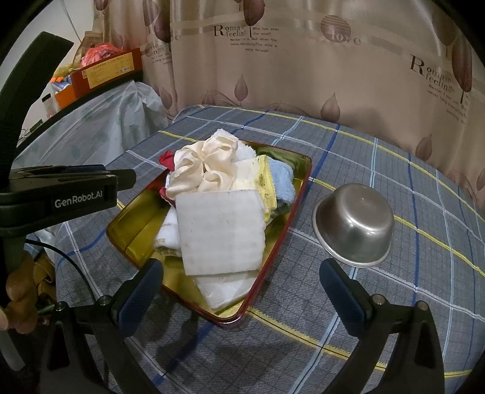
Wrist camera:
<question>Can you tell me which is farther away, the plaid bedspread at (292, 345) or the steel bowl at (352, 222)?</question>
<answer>the steel bowl</answer>
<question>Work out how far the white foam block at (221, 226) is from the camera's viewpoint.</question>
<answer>approx. 151 mm</answer>
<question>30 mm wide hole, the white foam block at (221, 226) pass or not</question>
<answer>no</answer>
